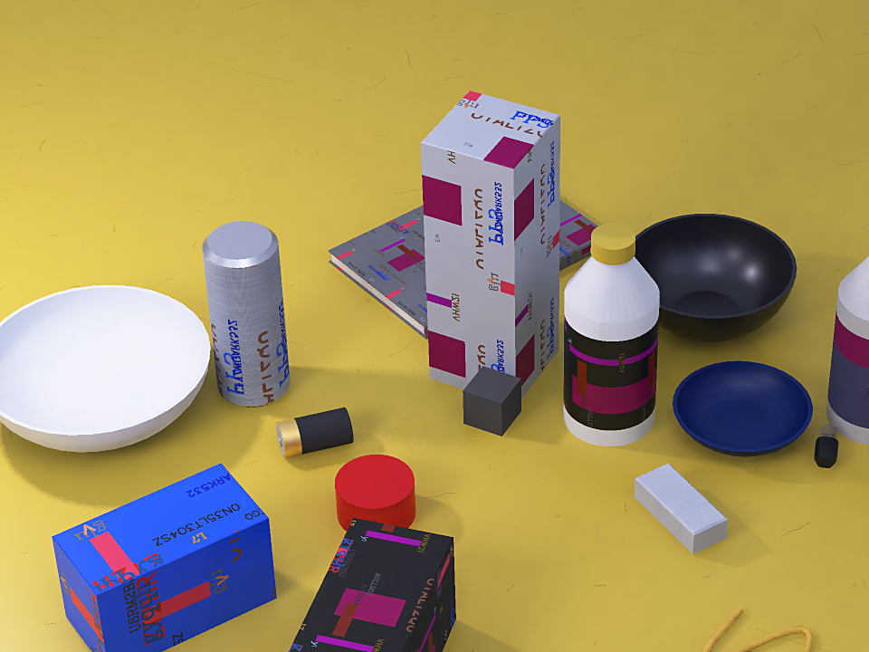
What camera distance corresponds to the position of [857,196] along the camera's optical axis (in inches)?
74.86

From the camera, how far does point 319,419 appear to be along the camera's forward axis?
5.477 feet

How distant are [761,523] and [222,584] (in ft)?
1.21

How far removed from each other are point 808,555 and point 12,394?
0.58 m

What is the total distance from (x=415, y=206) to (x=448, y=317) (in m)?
0.23

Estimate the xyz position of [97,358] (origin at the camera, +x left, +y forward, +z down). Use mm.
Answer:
(249, 1759, 24)

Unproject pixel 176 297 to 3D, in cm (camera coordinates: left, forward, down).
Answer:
(19.8, 182.5, -2.2)

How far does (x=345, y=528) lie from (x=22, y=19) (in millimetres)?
743

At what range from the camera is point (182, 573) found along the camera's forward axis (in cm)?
150.6

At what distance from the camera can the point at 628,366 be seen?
1.63 meters

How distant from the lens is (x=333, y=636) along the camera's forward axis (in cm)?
143.9

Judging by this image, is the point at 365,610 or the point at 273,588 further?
the point at 273,588

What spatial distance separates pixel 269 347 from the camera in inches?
66.45

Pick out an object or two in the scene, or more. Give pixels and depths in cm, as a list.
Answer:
- bowl [716, 274]: 181.3 cm
- block [681, 508]: 159.7 cm

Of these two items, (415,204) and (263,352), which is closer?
(263,352)

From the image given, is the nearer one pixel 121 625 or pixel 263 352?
pixel 121 625

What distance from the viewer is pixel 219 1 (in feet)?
7.10

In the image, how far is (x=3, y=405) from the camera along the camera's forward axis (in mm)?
1699
